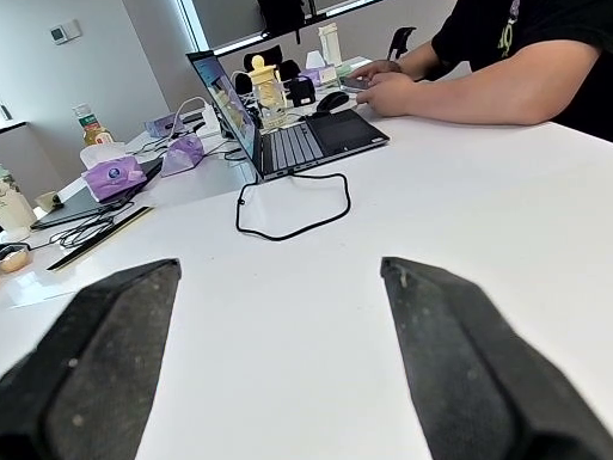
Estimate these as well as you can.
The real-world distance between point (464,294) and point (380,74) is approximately 81.9 cm.
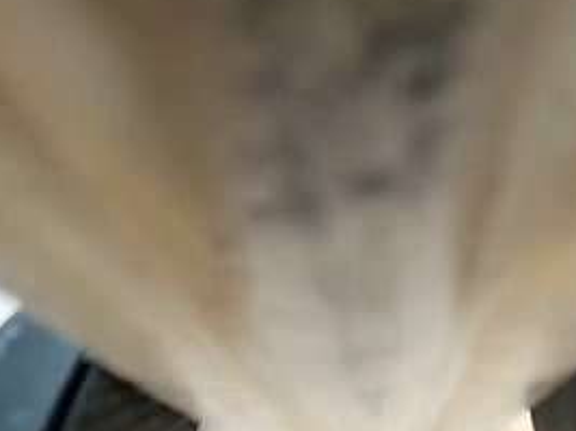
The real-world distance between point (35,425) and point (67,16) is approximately 3.8 cm.
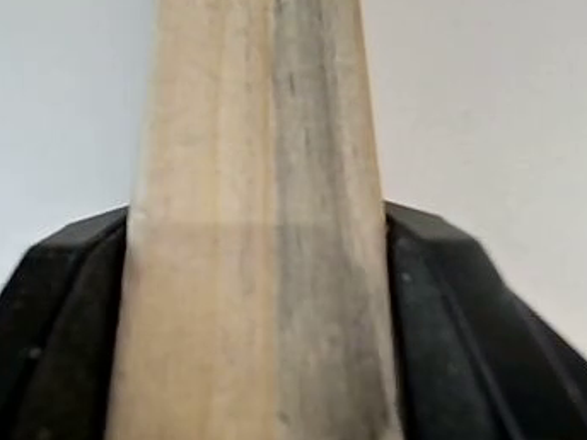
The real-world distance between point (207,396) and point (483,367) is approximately 3.5 cm.
